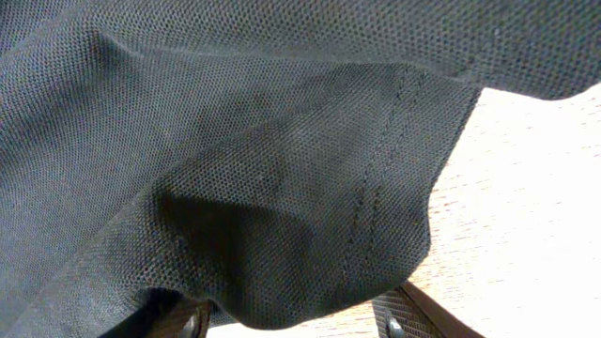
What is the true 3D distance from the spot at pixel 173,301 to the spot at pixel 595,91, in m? 0.114 metres
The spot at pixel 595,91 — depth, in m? 0.076 metres
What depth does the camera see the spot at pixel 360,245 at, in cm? 7.8 centimetres
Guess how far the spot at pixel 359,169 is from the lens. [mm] 79 millimetres
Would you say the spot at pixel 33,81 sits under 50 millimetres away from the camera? no
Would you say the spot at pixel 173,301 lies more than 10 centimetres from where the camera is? no
